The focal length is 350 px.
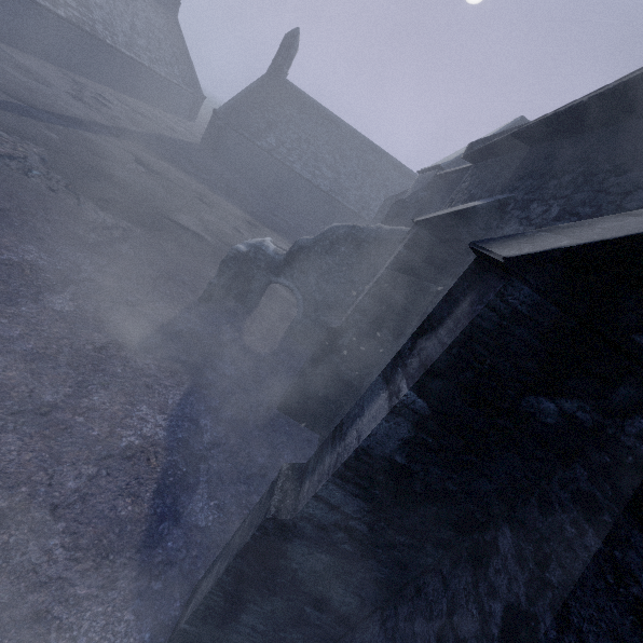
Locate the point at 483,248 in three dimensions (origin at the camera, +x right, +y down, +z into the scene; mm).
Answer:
(995, -445, 2097)

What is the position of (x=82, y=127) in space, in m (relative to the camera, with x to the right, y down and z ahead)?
(-10.92, -8.86, 16.16)

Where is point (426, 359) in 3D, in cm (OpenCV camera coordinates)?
(66, 24, 215)

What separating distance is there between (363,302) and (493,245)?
4364 millimetres

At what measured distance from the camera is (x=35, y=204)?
29.0 ft

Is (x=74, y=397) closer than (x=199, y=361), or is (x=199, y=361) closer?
(x=74, y=397)

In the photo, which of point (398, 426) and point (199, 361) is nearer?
point (398, 426)

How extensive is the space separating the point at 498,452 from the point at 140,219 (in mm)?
12534

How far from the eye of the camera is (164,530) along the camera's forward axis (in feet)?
14.4

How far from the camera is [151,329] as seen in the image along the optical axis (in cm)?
742

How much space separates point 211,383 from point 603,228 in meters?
6.68

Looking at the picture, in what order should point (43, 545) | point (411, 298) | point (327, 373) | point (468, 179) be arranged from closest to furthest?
point (43, 545) < point (411, 298) < point (327, 373) < point (468, 179)

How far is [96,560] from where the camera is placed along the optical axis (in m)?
3.80

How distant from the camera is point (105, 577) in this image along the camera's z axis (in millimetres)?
3720

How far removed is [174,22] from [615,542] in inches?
2084

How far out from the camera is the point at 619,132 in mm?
3781

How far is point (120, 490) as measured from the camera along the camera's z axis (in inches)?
177

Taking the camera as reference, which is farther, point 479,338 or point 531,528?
point 531,528

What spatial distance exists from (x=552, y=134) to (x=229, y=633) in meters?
7.53

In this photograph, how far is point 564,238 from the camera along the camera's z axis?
1.87 meters

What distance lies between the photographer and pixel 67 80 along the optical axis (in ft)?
73.6

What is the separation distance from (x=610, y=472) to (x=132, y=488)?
16.8ft

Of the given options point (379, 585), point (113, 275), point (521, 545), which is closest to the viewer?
point (521, 545)
